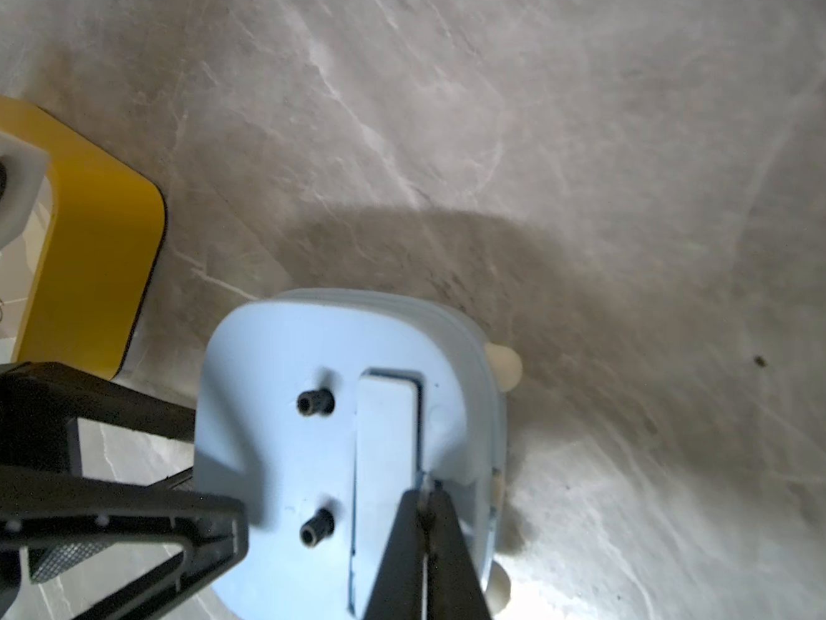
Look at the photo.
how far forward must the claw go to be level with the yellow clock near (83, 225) ~9.2cm
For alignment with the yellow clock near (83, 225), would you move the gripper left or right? left
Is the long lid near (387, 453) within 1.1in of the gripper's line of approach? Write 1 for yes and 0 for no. 1
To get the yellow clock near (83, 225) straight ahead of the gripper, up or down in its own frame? up
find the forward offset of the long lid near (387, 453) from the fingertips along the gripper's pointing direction ~0.9cm
